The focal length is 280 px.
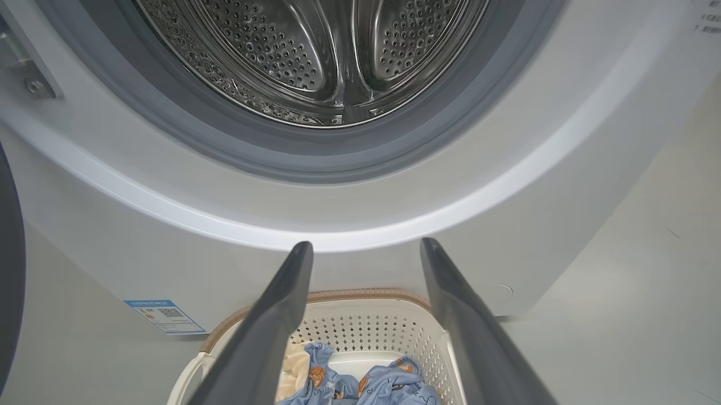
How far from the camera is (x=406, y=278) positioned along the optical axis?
345 millimetres

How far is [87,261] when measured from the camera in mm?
308

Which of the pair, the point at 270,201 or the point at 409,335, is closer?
the point at 270,201

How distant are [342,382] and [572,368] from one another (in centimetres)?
35.7

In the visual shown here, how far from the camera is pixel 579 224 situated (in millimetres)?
291

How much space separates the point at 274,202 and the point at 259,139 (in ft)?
0.21

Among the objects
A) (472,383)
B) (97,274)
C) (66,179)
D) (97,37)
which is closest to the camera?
(472,383)

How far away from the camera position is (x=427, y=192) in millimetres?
275

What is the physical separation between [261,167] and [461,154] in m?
0.18

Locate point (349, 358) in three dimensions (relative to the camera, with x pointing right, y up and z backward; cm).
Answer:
(-1.6, -21.9, -42.5)

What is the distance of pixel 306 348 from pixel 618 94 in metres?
0.44

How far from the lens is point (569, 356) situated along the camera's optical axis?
0.43m

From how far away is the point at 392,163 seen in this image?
0.825 ft

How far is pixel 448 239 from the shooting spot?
29.5 cm

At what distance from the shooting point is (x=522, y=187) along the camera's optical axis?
0.25 m

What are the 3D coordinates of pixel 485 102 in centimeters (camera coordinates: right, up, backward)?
(9.8, 9.0, -21.5)

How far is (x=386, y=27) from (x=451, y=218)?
1.181 ft

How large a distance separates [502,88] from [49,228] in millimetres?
442

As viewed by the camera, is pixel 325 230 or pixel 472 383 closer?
pixel 472 383

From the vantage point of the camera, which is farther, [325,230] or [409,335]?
[409,335]

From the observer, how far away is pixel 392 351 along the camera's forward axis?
42.1 centimetres

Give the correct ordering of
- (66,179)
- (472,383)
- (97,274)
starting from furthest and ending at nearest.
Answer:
(97,274) → (66,179) → (472,383)

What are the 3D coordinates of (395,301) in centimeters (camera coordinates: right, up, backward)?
(4.5, -10.9, -35.6)
